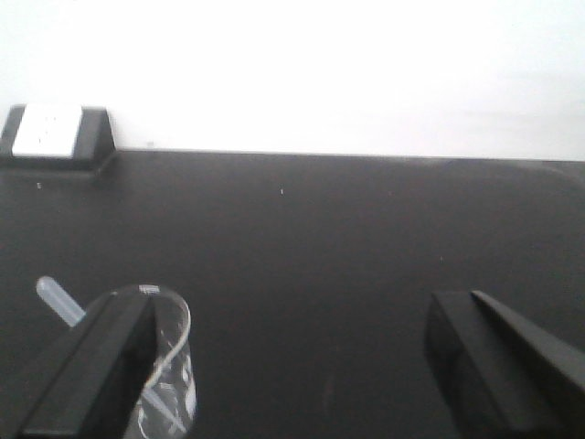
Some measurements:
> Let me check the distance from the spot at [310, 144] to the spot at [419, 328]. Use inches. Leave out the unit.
15.5
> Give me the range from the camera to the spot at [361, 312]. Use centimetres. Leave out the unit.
45.0
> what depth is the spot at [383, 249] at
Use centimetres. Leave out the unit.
53.9
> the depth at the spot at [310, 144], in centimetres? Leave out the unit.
74.7
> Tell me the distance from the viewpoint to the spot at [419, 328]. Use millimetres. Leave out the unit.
434
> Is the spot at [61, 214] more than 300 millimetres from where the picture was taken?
Yes
